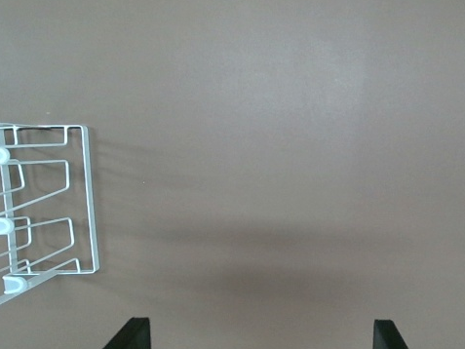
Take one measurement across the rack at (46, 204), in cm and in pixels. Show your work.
True span ≈ 24.2 cm
Edge pixels: (36, 125), (36, 286)
Span in pixels = 286 - 125 = 161 px
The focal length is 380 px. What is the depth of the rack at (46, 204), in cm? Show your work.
Depth = focal length * true span / span in pixels = 380 * 24.2 / 161 = 57.1 cm
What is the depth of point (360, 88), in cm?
55.3
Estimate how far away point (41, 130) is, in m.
0.565
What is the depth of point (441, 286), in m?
0.586
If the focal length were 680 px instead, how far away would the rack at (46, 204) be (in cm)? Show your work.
Depth = focal length * true span / span in pixels = 680 * 24.2 / 161 = 102.2 cm
